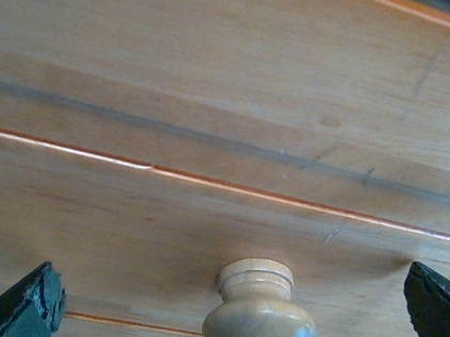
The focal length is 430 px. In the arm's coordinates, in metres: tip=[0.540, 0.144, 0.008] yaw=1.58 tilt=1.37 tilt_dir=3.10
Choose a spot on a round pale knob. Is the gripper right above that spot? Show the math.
Round pale knob: at (257, 316)
Going straight down, the gripper lands at: (222, 272)
Offset right in the picture ≈ 0.005 m
Offset up in the picture ≈ -0.014 m
Picture right, in the arm's axes = (cos(yaw), sin(yaw)) = (cos(1.58), sin(1.58)) = (-0.009, 1.000)
Picture up, in the arm's axes = (-sin(yaw), cos(yaw)) = (-1.000, -0.009)
Move = offset right · picture right + offset up · picture up = 0.005 · (-0.009, 1.000) + (-0.014) · (-1.000, -0.009) = (0.014, 0.005) m
New position = tip + move = (0.540, 0.144) + (0.014, 0.005) = (0.554, 0.149) m
Distance to move = √(0.014² + 0.005²) = 0.015 m
Lined up (within 0.02 m)? 0.015 < 0.02, so yes
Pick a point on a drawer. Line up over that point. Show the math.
Drawer: at (168, 77)
Going straight down, the gripper lands at: (222, 272)
Offset right in the picture ≈ -0.025 m
Offset up in the picture ≈ -0.003 m
Picture right, in the arm's axes = (cos(yaw), sin(yaw)) = (cos(1.58), sin(1.58)) = (-0.009, 1.000)
Picture up, in the arm's axes = (-sin(yaw), cos(yaw)) = (-1.000, -0.009)
Move = offset right · picture right + offset up · picture up = -0.025 · (-0.009, 1.000) + (-0.003) · (-1.000, -0.009) = (0.003, -0.025) m
New position = tip + move = (0.540, 0.144) + (0.003, -0.025) = (0.543, 0.119) m
Distance to move = √(0.003² + (-0.025)²) = 0.025 m
Lined up already (within 0.02 m)? 0.025 ≥ 0.02, so no
